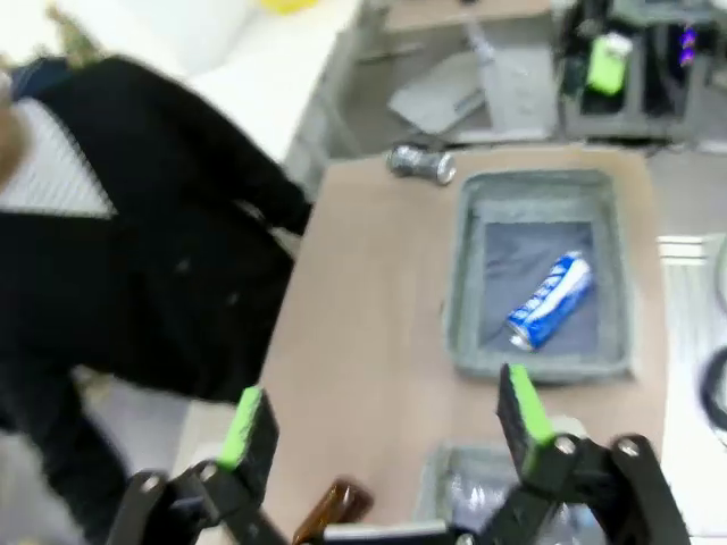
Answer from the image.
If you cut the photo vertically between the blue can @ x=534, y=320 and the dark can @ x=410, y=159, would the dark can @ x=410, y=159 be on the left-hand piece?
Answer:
yes
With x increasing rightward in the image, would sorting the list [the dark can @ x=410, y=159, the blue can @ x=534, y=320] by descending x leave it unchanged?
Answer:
no
